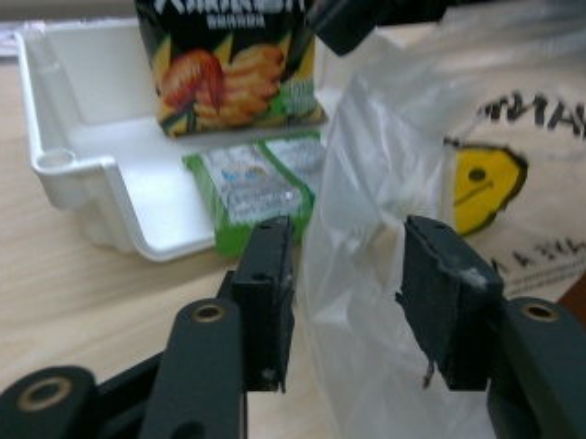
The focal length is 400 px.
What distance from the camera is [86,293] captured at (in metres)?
0.235

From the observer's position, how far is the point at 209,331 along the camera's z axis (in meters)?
0.064

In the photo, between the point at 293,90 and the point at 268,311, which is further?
the point at 293,90

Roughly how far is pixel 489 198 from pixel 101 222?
0.858 feet

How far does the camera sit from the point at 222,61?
0.303 m

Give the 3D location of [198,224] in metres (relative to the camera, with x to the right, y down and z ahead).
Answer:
(-0.065, 0.003, 0.281)

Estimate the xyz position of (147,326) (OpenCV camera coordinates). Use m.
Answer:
(-0.079, 0.059, 0.223)

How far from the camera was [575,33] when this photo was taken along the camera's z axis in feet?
0.705

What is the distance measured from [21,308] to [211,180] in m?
0.128

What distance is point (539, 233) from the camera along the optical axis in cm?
28.9

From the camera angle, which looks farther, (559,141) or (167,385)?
(559,141)

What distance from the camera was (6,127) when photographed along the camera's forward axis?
34.9cm

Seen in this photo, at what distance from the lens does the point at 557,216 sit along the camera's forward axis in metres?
0.280

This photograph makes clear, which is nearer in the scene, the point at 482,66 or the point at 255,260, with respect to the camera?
the point at 255,260

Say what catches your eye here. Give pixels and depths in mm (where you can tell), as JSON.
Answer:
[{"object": "clear plastic bag", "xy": [387, 183]}, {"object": "white tray", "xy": [94, 101], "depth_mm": 348}, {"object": "green packet", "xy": [249, 187], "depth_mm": 243}]

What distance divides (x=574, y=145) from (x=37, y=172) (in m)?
0.305

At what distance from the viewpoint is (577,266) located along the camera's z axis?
0.272 meters

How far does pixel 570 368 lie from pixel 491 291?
0.019 m
